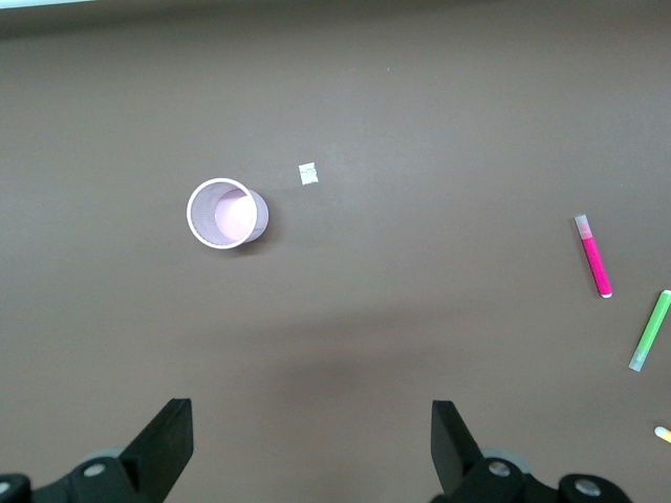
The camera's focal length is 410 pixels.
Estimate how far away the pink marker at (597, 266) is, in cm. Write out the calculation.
Real size ≈ 13.0 cm
Endpoints: (580, 215), (607, 296)
Size in the image = √((607 - 580)² + (296 - 215)²) = 85 px
Depth = focal length · real size / size in the image = 410 · 13.0 / 85 = 62.7 cm
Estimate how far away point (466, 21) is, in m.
0.588
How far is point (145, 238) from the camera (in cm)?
62.0
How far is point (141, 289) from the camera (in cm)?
62.6
